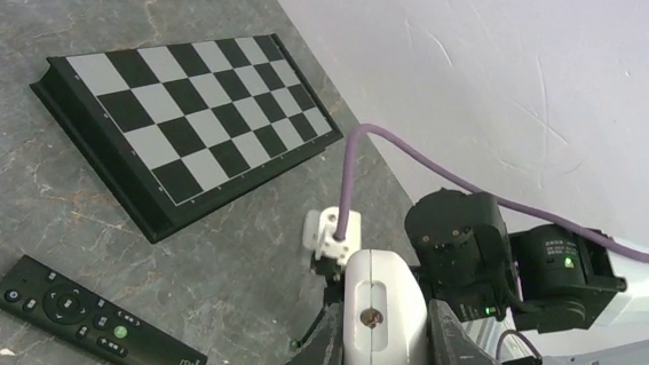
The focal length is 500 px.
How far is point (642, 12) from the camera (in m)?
0.642
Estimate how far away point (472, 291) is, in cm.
39.6
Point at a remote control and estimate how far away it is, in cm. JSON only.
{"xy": [37, 293], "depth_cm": 32.7}
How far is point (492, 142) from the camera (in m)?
0.780
